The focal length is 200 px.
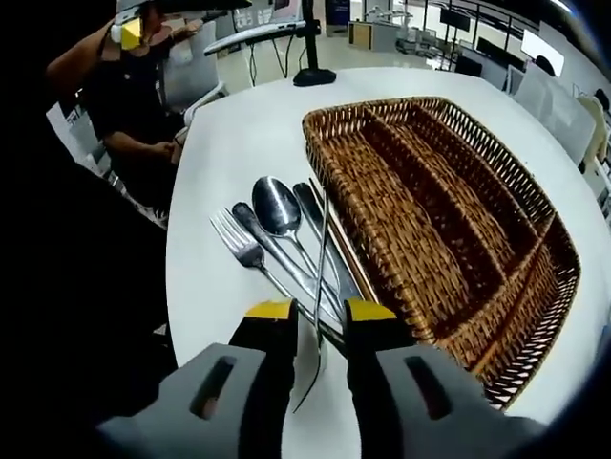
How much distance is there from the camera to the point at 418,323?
0.093m

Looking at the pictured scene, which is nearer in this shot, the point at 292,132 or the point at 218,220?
the point at 218,220

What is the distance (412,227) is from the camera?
0.177 meters

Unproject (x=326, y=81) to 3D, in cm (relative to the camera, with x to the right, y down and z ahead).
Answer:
(2.4, -29.9, 39.0)

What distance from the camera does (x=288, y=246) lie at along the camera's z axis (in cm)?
18.1

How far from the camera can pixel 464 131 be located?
0.785 feet

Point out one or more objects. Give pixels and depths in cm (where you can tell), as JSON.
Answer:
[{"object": "person", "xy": [134, 92]}, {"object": "spoon", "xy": [277, 207], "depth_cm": 18.5}, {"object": "fork", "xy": [236, 241], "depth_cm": 18.7}, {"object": "knife", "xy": [312, 208], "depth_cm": 20.0}, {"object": "empty wicker basket", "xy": [449, 207], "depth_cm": 14.9}, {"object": "monitor stand", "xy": [312, 67]}]

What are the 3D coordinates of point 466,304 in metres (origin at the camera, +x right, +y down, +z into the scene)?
(0.131, 0.080, 0.127)

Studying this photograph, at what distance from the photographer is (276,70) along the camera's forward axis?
2.690 metres

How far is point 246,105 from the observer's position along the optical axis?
1.189 feet

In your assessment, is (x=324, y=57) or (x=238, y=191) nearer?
(x=238, y=191)

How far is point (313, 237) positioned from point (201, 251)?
0.387 feet

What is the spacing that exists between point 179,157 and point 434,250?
876mm

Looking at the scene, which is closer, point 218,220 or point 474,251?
point 474,251

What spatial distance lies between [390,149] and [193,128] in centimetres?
38.4

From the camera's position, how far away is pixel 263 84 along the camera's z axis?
430 millimetres

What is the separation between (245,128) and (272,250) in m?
0.231

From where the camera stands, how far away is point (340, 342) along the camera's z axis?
0.131 meters
